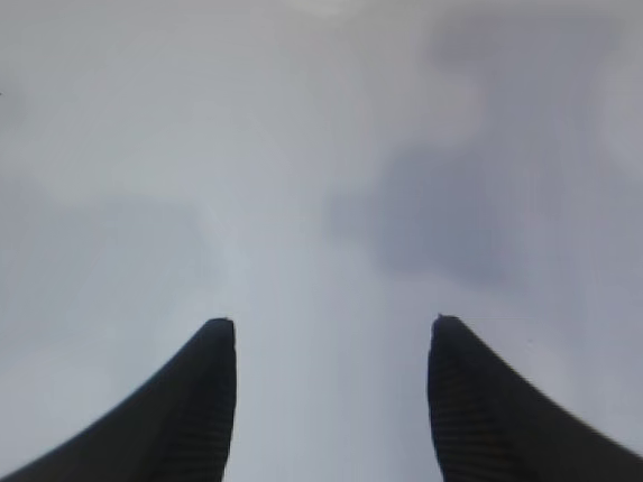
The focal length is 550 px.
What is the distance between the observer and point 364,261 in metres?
0.28

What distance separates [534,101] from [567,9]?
0.06 m

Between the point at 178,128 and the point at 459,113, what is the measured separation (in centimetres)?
14.7

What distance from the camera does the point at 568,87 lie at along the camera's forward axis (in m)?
0.29

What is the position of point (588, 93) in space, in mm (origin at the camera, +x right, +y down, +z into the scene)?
(142, -79, 293)

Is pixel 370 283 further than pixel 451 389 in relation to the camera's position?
Yes

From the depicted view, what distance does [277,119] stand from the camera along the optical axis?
0.28 metres

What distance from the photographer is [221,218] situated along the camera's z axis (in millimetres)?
278

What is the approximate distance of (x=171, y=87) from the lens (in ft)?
0.94

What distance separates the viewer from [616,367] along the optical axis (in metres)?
0.28

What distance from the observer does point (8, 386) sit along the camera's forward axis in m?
0.27

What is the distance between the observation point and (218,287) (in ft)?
0.90

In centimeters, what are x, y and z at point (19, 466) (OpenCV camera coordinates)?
(-13.9, 10.4, 26.2)

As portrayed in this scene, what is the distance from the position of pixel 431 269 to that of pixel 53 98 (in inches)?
8.37

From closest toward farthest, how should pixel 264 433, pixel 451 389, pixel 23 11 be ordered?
pixel 451 389
pixel 264 433
pixel 23 11

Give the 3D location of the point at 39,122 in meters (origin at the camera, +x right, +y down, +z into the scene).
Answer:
(-0.144, -0.061, 0.282)

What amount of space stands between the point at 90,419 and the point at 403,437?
0.484ft

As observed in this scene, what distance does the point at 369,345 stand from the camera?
273 mm

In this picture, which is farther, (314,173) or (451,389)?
(314,173)

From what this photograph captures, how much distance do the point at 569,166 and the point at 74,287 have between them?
257 millimetres

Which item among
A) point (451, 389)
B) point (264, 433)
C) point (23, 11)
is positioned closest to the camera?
point (451, 389)

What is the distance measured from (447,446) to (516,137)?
0.22m
